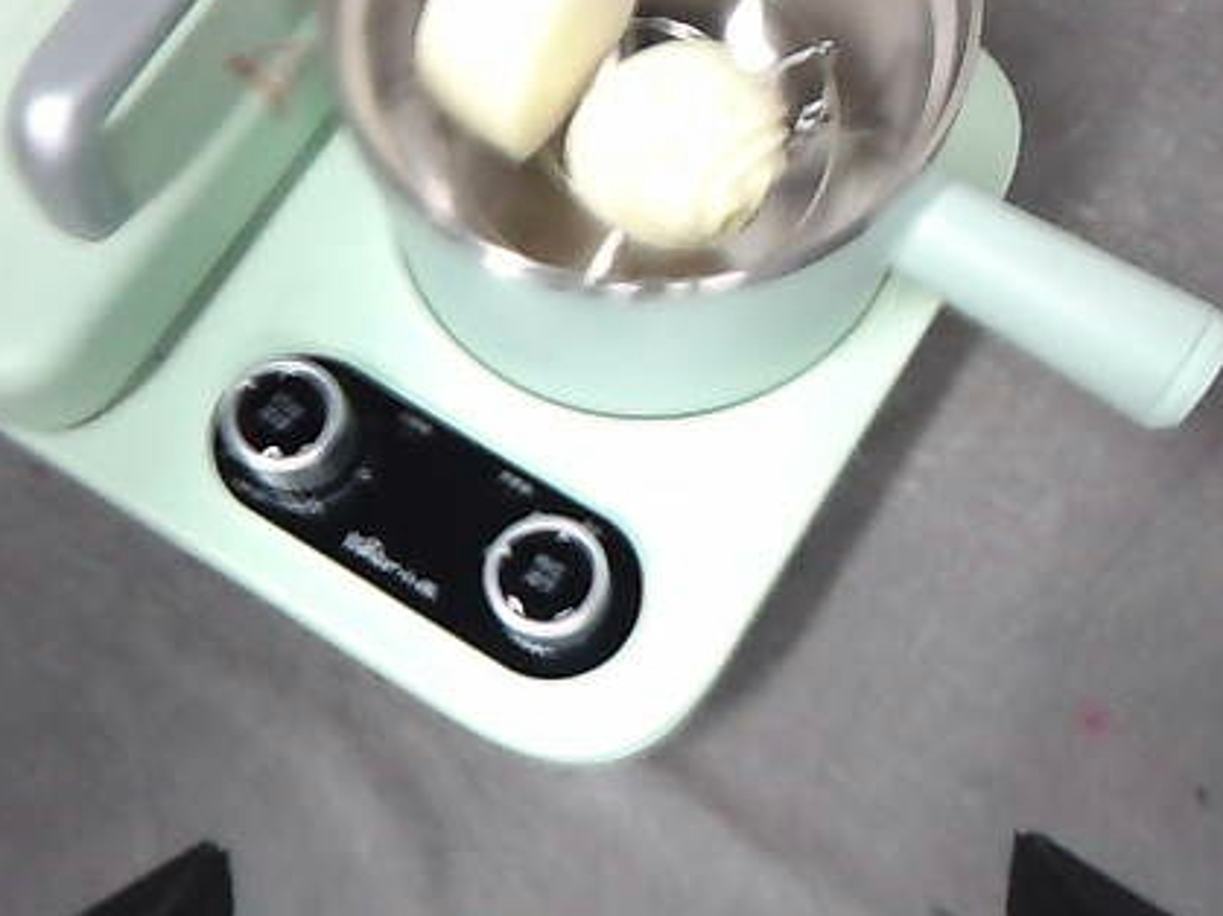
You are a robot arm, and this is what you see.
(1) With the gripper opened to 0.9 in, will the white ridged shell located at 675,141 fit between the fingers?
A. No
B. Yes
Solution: A.
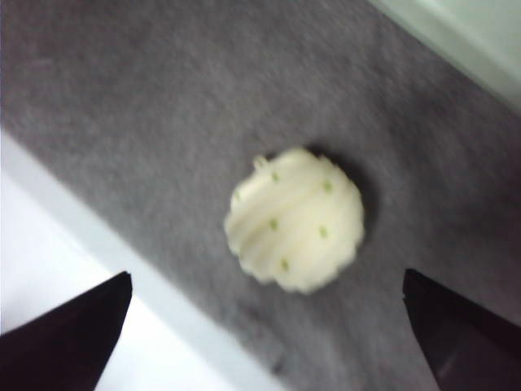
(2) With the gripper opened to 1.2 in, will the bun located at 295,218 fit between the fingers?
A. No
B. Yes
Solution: A.
